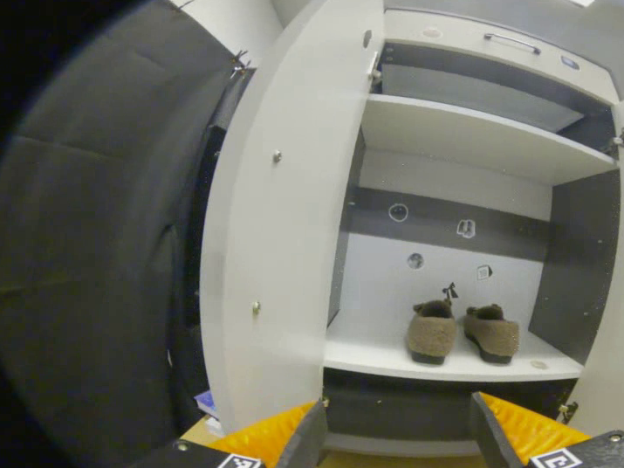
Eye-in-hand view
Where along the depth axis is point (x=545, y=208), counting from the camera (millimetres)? 476 millimetres
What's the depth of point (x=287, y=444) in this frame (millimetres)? 82 millimetres
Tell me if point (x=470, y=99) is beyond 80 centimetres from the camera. No
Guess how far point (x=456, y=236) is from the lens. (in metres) 0.538 metres
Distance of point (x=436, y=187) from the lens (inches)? 21.8 inches
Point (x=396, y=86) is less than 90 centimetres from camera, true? Yes
